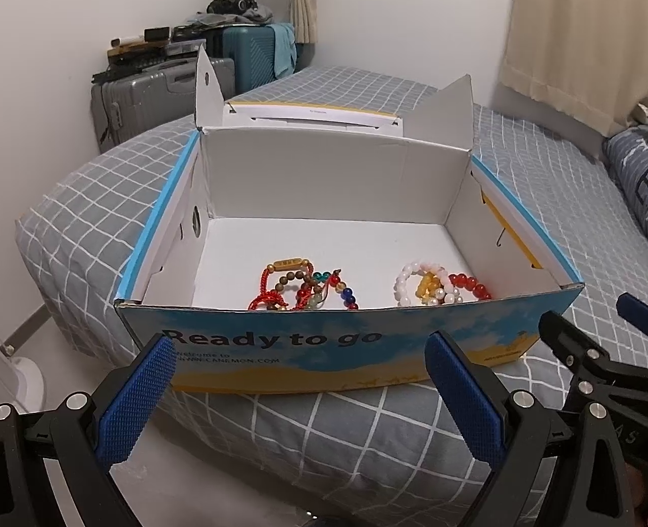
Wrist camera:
### Pixel <443, 138> and pixel <354, 385>: which of them is farther from the lens?
Comparing how far pixel <443, 138> and pixel <354, 385> are from the camera, the farther is pixel <443, 138>.

### Depth estimate for pixel <336, 54>, please.
From where the picture was taken, pixel <336, 54> is about 1191 mm away.

### Could you estimate how far pixel <273, 399> is from the camera?
Pixel <273, 399> appears at a camera distance of 235 mm.

